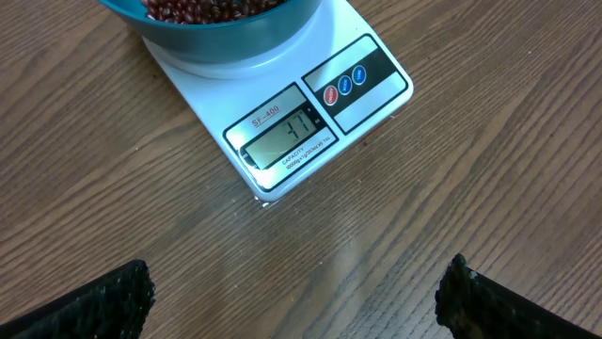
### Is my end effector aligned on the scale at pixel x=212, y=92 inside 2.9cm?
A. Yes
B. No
B

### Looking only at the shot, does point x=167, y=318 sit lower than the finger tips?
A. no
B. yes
B

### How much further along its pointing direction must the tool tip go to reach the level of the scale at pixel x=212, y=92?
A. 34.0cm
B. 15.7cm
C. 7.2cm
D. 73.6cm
B

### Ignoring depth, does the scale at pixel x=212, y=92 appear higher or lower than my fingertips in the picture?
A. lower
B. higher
B

